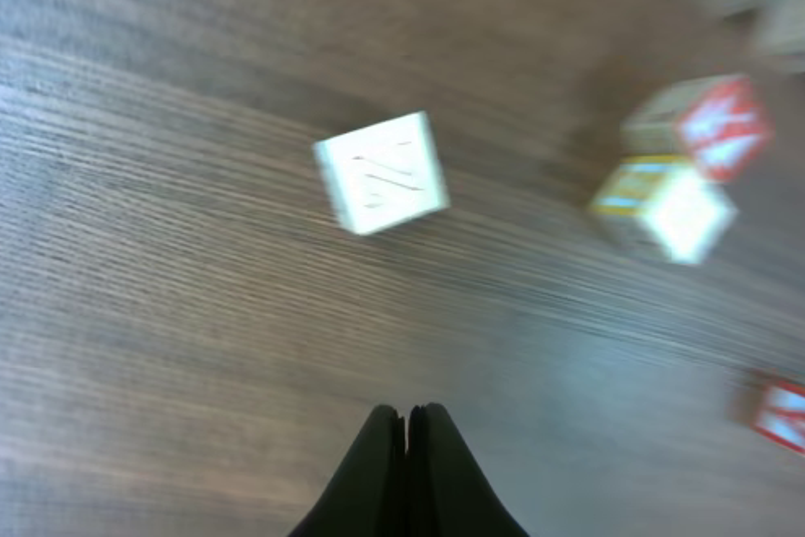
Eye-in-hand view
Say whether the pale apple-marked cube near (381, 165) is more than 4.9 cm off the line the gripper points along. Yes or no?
No
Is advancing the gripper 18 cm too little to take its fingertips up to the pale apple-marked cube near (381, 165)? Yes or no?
No
